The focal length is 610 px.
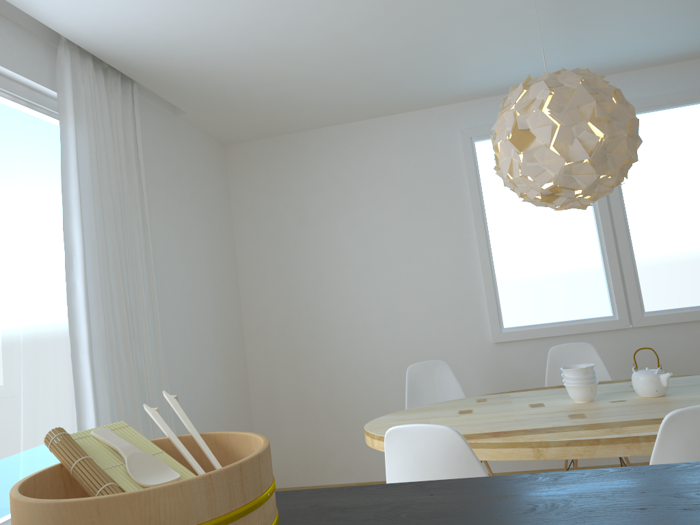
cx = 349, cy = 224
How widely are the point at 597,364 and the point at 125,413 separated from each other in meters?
2.61

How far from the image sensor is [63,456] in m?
0.98

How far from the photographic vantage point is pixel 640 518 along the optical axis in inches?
32.4

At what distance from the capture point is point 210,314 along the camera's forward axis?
420cm

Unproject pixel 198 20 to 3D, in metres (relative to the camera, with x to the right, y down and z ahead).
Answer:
(-0.72, -0.96, 2.87)

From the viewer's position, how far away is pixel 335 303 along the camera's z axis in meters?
4.63

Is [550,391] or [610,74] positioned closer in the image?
[550,391]

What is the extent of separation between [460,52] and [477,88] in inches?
28.5

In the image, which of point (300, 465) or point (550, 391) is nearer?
point (550, 391)

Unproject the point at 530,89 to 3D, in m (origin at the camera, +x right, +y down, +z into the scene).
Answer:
(0.78, -0.58, 2.61)

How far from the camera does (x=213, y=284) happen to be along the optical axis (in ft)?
14.2

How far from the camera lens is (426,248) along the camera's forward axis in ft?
14.9

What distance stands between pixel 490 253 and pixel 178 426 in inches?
94.7

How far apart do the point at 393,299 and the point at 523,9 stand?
7.38 feet

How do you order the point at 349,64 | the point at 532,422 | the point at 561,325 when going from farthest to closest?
the point at 561,325
the point at 349,64
the point at 532,422

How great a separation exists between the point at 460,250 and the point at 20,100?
2.99 meters

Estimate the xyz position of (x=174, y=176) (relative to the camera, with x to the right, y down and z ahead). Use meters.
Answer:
(-1.15, -0.32, 3.98)

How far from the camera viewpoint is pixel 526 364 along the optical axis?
4306 mm

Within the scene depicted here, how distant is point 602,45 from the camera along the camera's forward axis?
3.81 metres

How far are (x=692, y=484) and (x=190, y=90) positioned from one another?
338 centimetres

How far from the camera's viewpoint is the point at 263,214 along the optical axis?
4.82 m

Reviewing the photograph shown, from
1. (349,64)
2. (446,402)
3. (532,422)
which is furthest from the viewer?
(349,64)

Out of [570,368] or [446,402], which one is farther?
[446,402]
